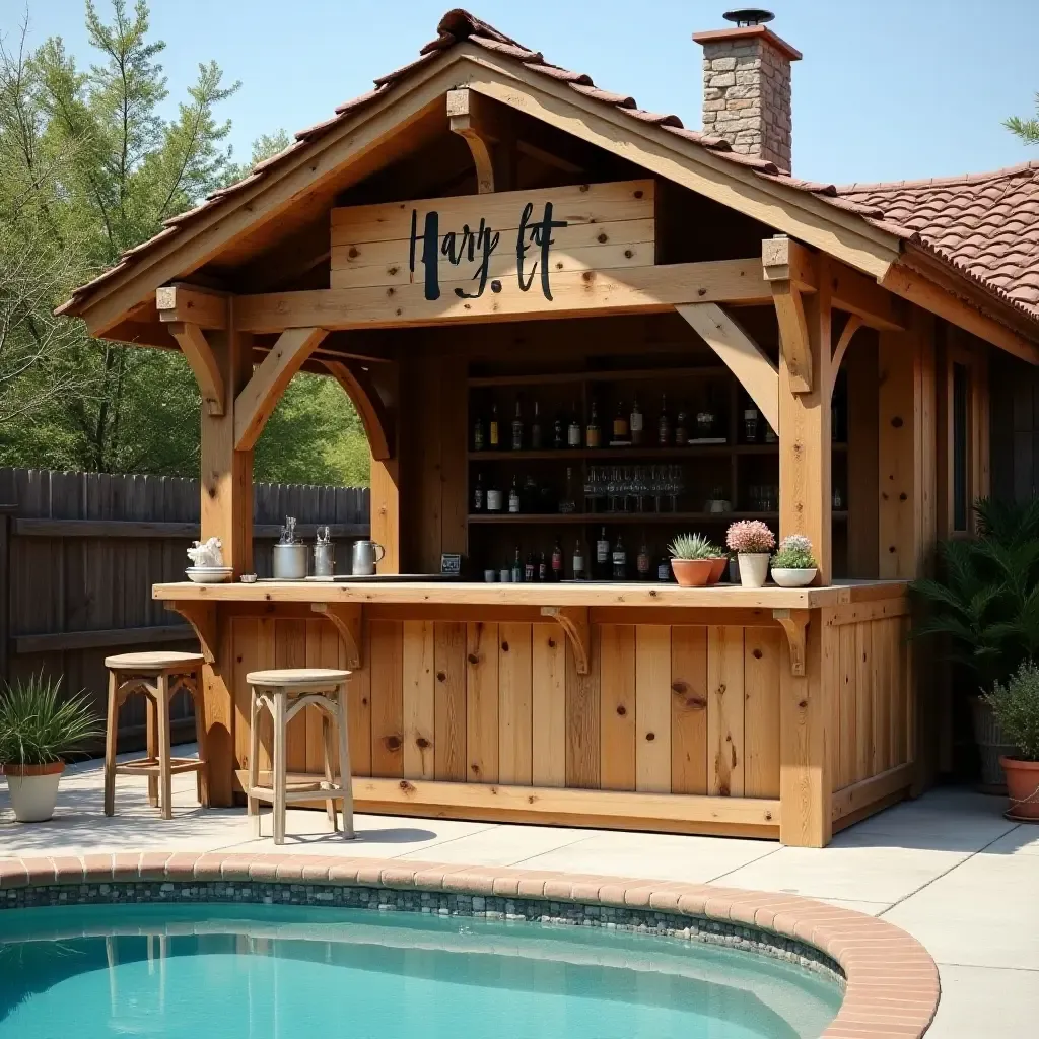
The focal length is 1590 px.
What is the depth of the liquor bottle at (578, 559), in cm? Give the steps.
Edge pixels: (578, 538), (580, 581)
Real size ≈ 28.0 cm
Size in the image = √((580 - 578)² + (581 - 538)²) = 43 px
Distance from the camera = focal length · real size / size in the image = 1590 · 28.0 / 43 = 1035.3 cm
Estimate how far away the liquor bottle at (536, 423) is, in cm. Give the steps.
Edge pixels: (536, 401), (536, 450)
Real size ≈ 31.9 cm
Size in the image = 450 - 401 = 49 px
Distance from the camera = focal length · real size / size in the image = 1590 · 31.9 / 49 = 1035.1 cm
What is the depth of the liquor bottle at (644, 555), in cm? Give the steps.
Edge pixels: (643, 534), (643, 581)
Real size ≈ 30.3 cm
Size in the image = 581 - 534 = 47 px
Distance from the camera = focal length · real size / size in the image = 1590 · 30.3 / 47 = 1025.0 cm
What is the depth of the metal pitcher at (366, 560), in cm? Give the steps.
Edge pixels: (368, 539), (368, 577)
Real size ≈ 23.2 cm
Size in the image = 577 - 539 = 38 px
Distance from the camera = focal length · real size / size in the image = 1590 · 23.2 / 38 = 970.7 cm
